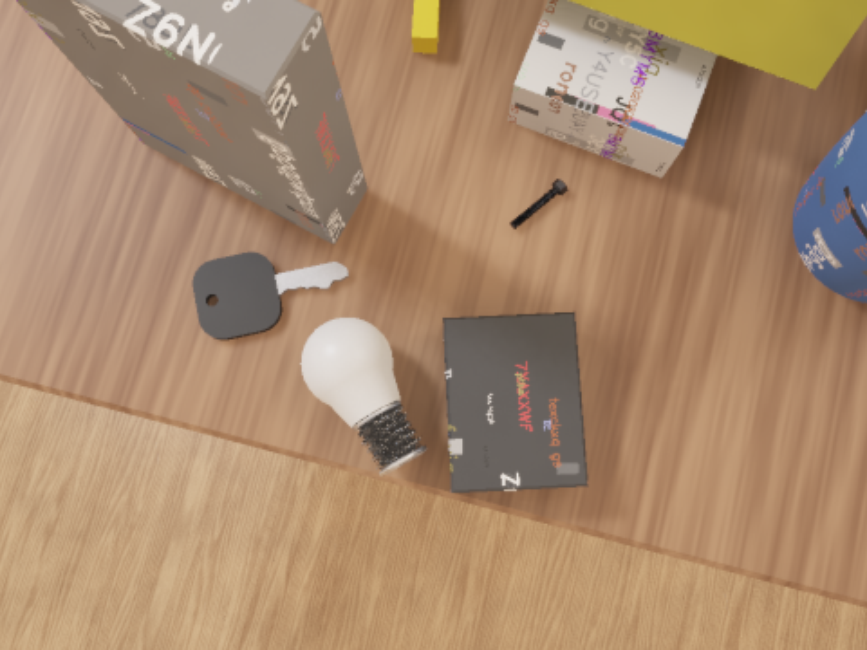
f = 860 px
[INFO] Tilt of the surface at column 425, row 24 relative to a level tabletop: 0 deg
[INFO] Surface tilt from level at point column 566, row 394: 0 deg
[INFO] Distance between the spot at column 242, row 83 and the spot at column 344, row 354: 9.4 cm
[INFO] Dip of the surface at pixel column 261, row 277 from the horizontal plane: 0 deg
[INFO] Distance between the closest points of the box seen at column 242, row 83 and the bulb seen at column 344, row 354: 2.7 cm
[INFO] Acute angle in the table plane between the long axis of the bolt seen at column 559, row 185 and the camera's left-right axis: 40 deg
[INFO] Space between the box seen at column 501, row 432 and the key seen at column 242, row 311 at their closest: 3.5 cm
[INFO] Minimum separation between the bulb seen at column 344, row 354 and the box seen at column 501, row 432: 0.7 cm
